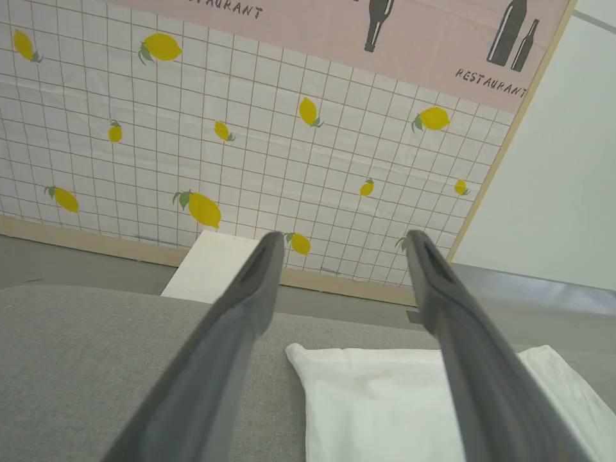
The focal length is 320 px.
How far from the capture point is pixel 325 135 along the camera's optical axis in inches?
28.43

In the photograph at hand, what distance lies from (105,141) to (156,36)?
10.62 inches

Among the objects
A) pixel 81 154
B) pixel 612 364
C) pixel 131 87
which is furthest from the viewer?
pixel 81 154

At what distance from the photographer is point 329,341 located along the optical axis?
1.190 feet

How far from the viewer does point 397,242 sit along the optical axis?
859 mm

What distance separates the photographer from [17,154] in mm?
764

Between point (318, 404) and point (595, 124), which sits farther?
point (595, 124)

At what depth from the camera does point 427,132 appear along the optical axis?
2.330 feet

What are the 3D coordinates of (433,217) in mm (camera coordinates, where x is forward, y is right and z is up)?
(820, 334, 38)

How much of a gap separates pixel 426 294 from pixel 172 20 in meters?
0.735

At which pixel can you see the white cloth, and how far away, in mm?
(384, 397), 296 mm

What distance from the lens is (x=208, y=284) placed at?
0.703 metres

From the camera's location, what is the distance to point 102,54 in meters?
0.647

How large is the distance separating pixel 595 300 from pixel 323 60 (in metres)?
1.481

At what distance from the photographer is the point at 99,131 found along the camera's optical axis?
73.1cm

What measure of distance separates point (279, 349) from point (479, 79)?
68.7 cm

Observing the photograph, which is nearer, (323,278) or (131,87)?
(131,87)

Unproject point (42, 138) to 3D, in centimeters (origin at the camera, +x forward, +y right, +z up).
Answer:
(74.4, -61.3, 21.3)
